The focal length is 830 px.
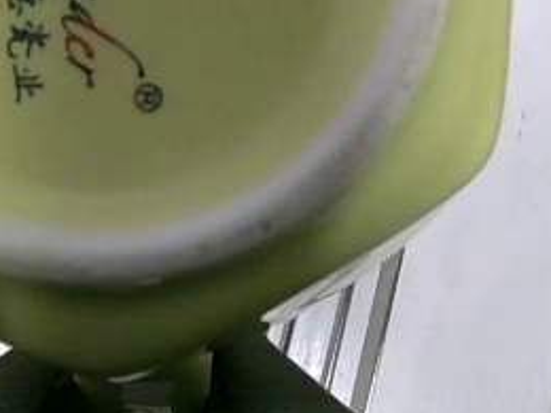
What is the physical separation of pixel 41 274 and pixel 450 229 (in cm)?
29.3

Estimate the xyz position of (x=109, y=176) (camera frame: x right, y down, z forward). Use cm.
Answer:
(-1.4, -0.3, 7.0)

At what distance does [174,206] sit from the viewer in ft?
0.23

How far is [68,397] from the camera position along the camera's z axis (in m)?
0.09

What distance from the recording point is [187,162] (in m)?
0.07

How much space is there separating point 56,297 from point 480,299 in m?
0.30

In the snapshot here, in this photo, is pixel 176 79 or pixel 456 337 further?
pixel 456 337

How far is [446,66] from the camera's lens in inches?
2.95

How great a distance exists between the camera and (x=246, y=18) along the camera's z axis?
71 millimetres

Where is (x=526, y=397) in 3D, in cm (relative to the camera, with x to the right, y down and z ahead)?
(10.2, 7.8, 35.1)

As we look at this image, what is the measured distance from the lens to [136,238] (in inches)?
2.71

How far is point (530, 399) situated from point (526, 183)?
89mm

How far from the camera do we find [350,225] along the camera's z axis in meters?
0.08

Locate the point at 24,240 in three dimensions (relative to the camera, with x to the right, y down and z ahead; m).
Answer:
(-0.021, 0.003, 0.068)

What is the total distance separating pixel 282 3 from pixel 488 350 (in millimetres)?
301

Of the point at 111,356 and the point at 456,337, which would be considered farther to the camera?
the point at 456,337

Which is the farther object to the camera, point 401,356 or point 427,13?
point 401,356

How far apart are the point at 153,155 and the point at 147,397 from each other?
37 mm

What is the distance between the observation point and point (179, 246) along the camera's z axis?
69mm

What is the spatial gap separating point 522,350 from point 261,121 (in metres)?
0.30

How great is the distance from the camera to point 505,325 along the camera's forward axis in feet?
1.15
